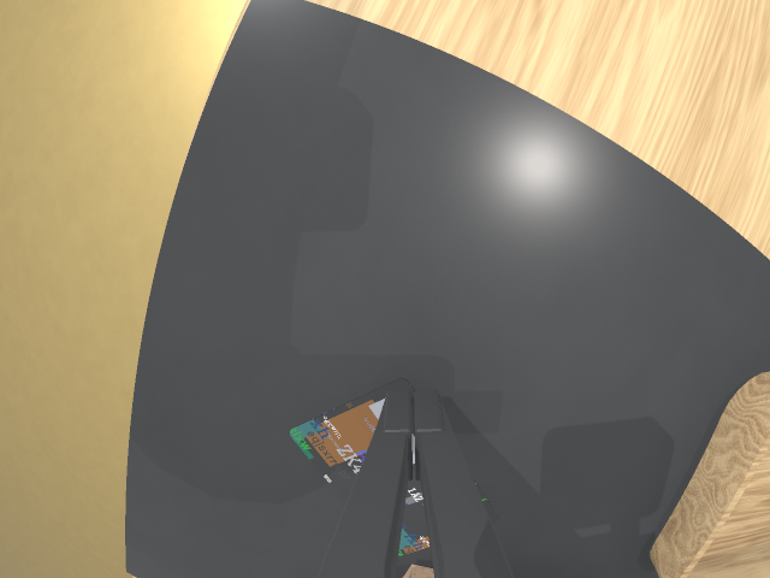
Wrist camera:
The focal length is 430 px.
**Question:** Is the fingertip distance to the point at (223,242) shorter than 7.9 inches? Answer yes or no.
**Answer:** Yes.

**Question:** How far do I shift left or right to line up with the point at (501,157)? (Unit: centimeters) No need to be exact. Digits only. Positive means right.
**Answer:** +3

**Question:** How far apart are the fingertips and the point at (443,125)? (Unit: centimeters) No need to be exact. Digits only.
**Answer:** 10

